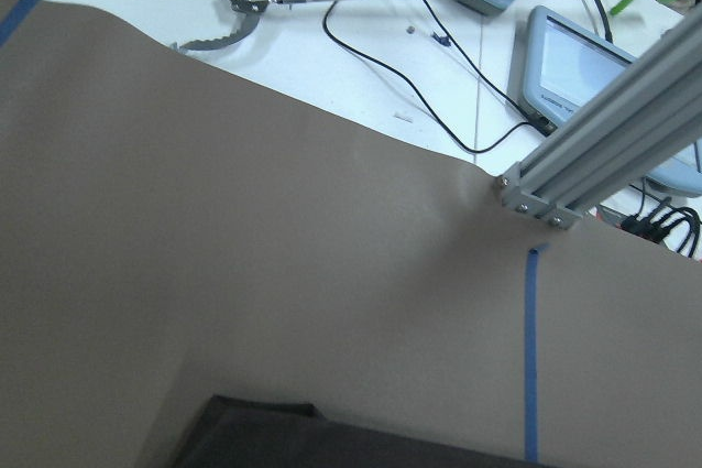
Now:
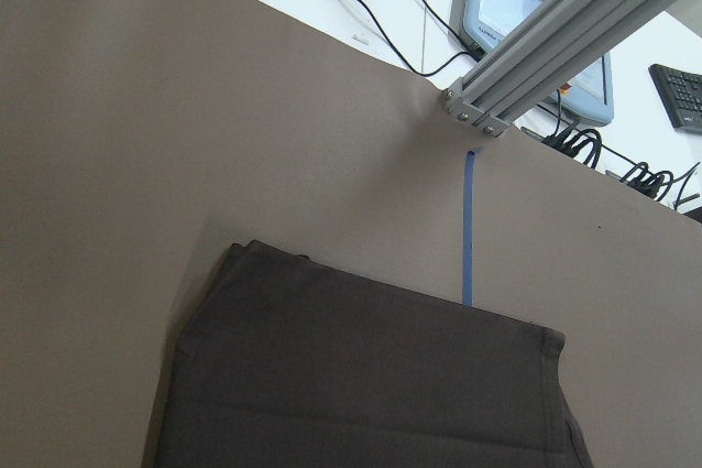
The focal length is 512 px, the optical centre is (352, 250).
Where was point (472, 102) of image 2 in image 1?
[533, 192]
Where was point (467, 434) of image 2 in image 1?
out of view
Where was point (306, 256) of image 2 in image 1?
[311, 406]
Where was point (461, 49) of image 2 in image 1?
[521, 119]
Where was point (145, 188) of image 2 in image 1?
[110, 326]
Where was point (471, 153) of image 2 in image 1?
[533, 252]
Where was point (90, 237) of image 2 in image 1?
[31, 396]
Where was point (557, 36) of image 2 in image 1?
[638, 115]
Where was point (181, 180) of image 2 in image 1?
[157, 312]
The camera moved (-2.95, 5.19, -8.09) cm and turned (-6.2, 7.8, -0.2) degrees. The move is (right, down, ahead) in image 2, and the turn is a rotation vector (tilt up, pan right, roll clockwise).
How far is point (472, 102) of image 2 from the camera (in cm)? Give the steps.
Same point in image 1: (533, 192)
Lens distortion: small
Without the rotation = (533, 192) rotated by (6.2, -7.8, 0.2) degrees = (460, 139)
Shift in y = 139 − 102 = 37 px
Pixels from centre = 139 − 250 = -111 px
Depth = (focal length × move down − pixels from centre × move ahead) ÷ shift = (512 × 5.19 − (-111) × (-8.09)) ÷ 37 = (2657.28 − 897.99) ÷ 37 = 1759.29 ÷ 37 = 47.5 cm
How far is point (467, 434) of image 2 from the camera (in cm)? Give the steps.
Same point in image 1: out of view, so can't triangulate
Depth by eye ≈ 39.0 cm
